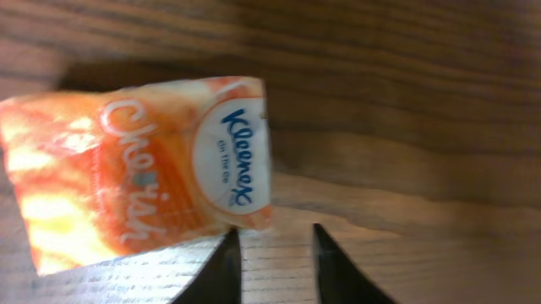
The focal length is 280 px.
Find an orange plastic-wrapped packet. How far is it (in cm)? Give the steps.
Position in the image: (138, 165)
Endpoints: (128, 89), (150, 249)
Span in the image = √((150 - 128)² + (249 - 89)²) = 162 px
Real span ≈ 4.7 cm
Depth = focal length · real span / span in the image = 280 · 4.7 / 162 = 8.1 cm
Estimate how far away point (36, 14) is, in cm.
9.1
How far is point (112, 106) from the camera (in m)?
0.073
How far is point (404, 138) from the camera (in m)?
0.133
